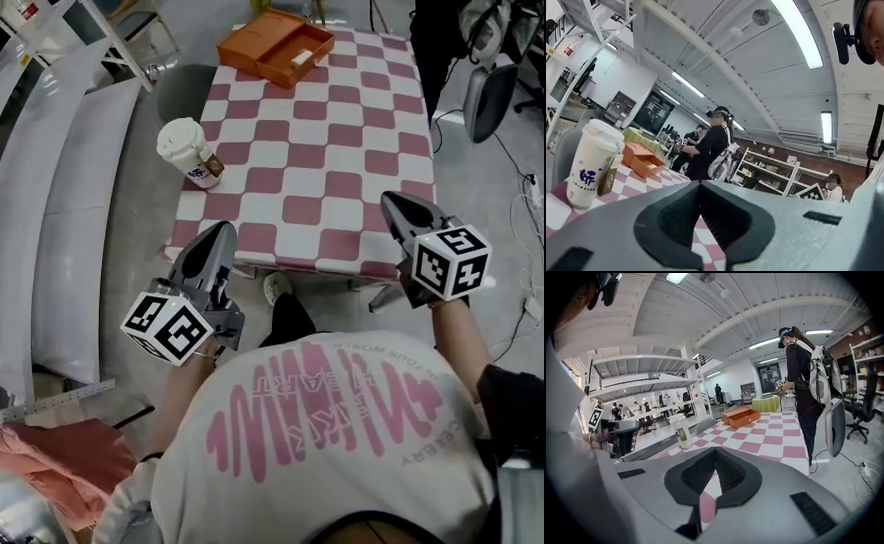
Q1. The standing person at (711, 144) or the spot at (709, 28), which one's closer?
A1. The standing person at (711, 144)

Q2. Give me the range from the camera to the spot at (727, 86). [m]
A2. 3.26 m

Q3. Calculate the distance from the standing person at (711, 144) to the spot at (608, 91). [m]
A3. 4.60 m

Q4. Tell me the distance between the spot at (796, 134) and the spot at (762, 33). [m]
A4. 3.20 m

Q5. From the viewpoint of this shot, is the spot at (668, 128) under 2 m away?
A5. Nope

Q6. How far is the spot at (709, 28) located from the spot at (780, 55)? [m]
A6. 1.37 m

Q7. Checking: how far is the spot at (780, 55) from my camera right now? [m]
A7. 1.63 m

